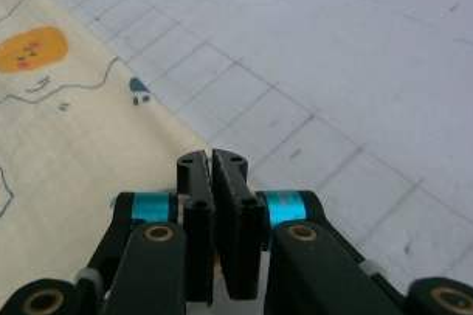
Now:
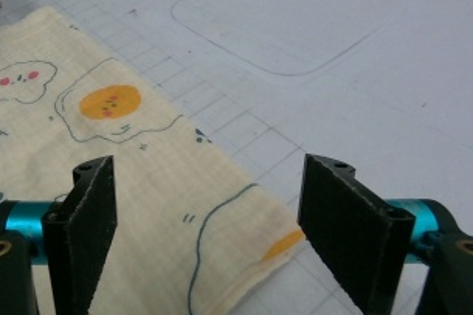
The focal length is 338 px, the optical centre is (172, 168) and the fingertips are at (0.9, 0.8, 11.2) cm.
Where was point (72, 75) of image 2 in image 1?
out of view
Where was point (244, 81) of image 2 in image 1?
[204, 1]
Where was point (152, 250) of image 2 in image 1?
[69, 247]
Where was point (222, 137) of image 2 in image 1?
[171, 81]
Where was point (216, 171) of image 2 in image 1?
[153, 136]
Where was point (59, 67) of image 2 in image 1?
out of view
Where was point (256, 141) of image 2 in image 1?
[216, 83]
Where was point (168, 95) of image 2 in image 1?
[106, 31]
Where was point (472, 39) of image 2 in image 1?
out of view
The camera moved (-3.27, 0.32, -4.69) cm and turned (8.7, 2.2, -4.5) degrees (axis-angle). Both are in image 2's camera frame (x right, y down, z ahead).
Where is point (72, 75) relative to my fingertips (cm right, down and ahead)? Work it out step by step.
Match in image 1: out of view, so can't triangulate
Depth by eye ≈ 24.3 cm
Right of the camera = (x − centre x) × depth / focal length = (72 − 172) × 24.3 / 338 = -7.2 cm
Down from the camera = (y − centre y) × depth / focal length = (75 − 168) × 24.3 / 338 = -6.7 cm
Offset = (right, down, depth) − fingertips = (-7.2, -6.7, 24.3) − (0.9, 0.8, 11.2) = (-8.1, -7.5, 13.1) cm
Would closing now pinch that exact spot? no
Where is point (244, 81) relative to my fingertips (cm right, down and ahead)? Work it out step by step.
Match in image 1: (204, 1)
Lens distortion: small
With the camera's turn undone = (204, 1) rotated by (-8.7, -2.2, 4.5) degrees = (200, 63)
Shift in x = 200 − 244 = -44 px
Pixels from centre = 200 − 172 = 28 px
Depth = (focal length × move right − pixels from centre × move ahead) / shift = (338 × (-3.27) − 28 × (-4.69)) / (-44) = (-1105.26 − (-131.32)) / (-44) = -973.94 / (-44) = 22.1 cm
Right of the camera = (x − centre x) × depth / focal length = (244 − 172) × 22.1 / 338 = 4.7 cm
Down from the camera = (y − centre y) × depth / focal length = (81 − 168) × 22.1 / 338 = -5.7 cm
Offset = (right, down, depth) − fingertips = (4.7, -5.7, 22.1) − (0.9, 0.8, 11.2) = (3.8, -6.5, 10.9) cm
Would closing now pinch that exact spot? no
